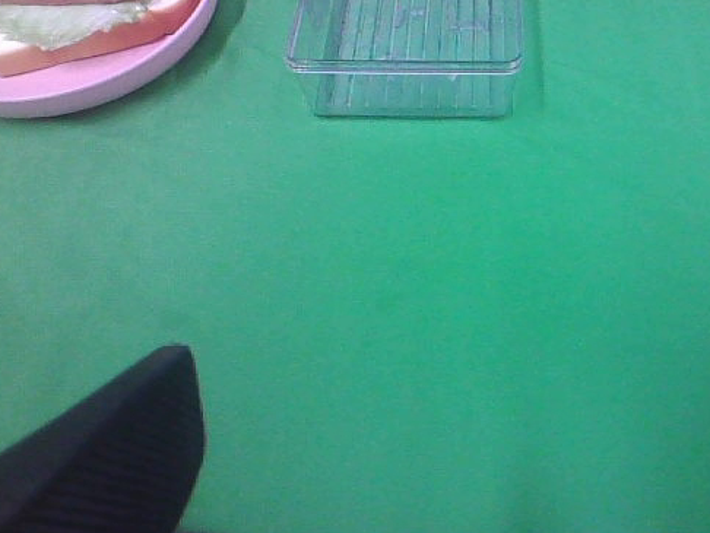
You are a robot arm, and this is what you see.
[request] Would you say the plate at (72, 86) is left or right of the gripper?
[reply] With respect to the fingers, the plate at (72, 86) is located on the left.
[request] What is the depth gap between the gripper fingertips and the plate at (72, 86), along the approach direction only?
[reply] The forward offset of the plate at (72, 86) from the gripper's fingertips along the gripper's axis is 32.2 cm.
